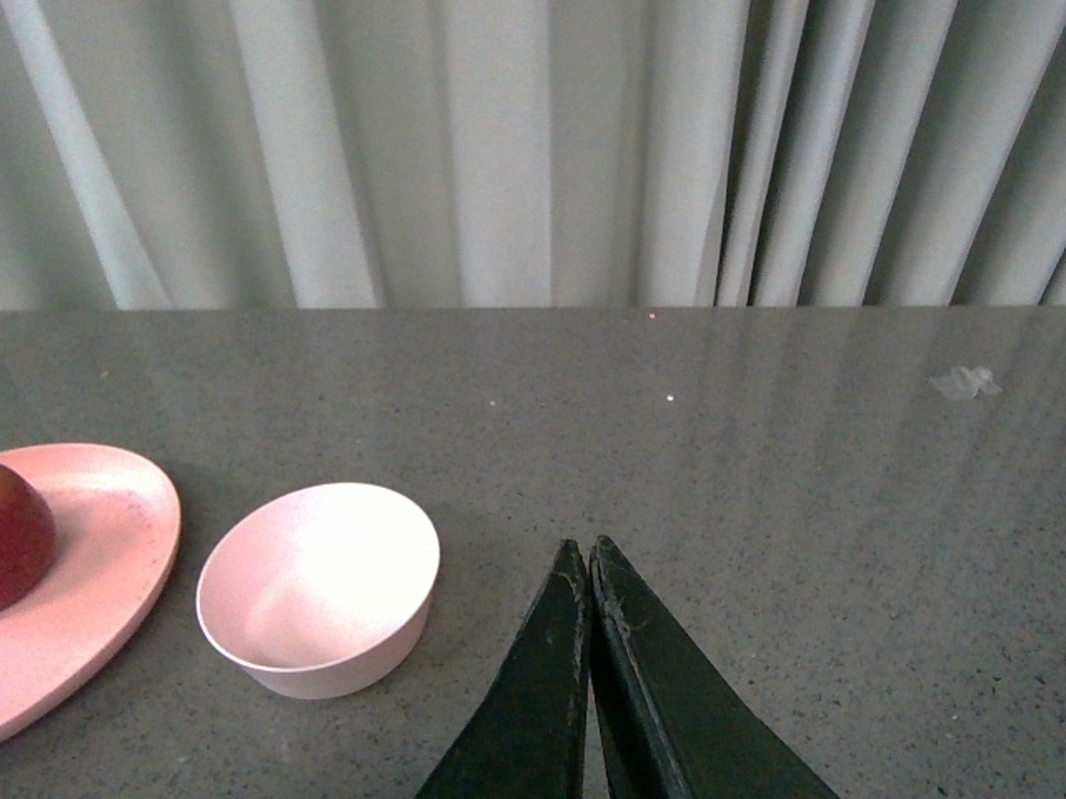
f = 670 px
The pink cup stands 4 cm high.
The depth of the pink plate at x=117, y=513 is 43 cm.
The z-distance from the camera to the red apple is 37 cm.
